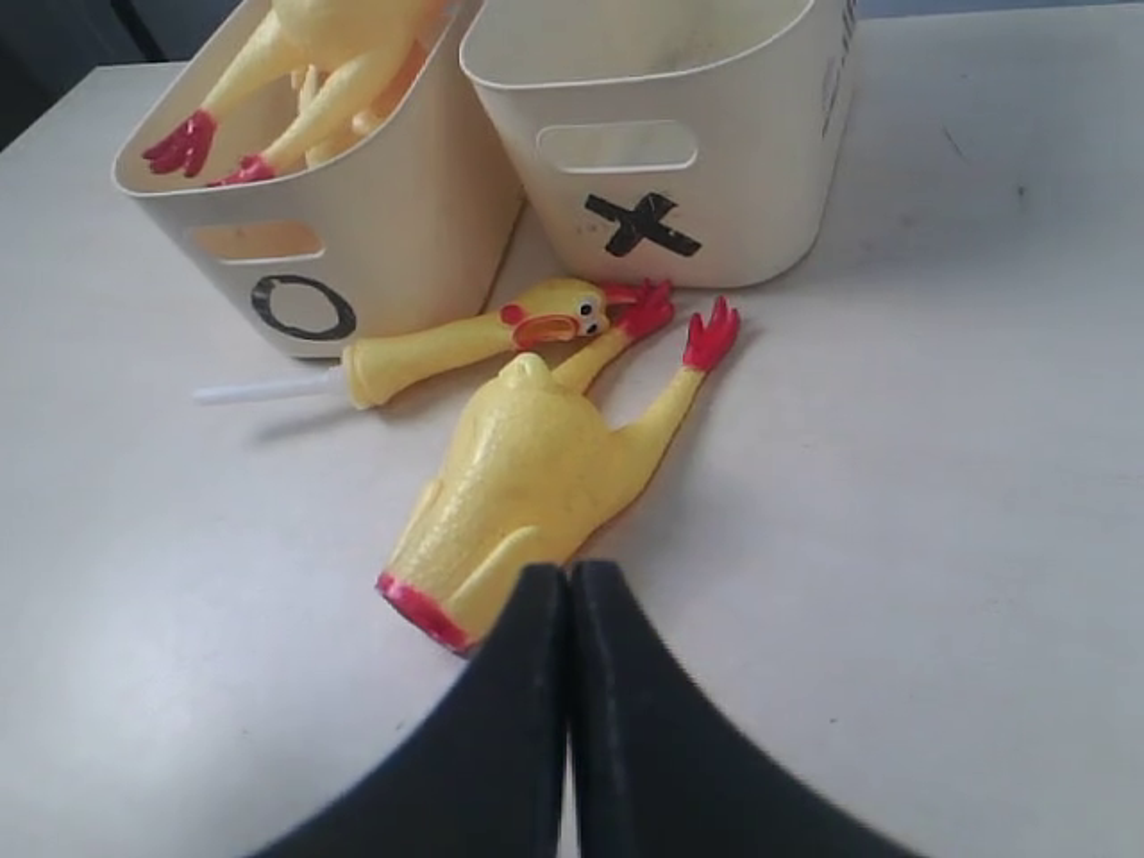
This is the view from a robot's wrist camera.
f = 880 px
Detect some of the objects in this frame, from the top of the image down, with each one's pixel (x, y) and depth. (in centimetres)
yellow rubber chicken: [361, 49], 46.3 cm
beige plastic bin: [685, 142], 43.3 cm
beige plastic bin: [408, 229], 45.9 cm
yellow rubber chicken: [372, 370], 48.0 cm
yellow rubber chicken: [531, 469], 36.5 cm

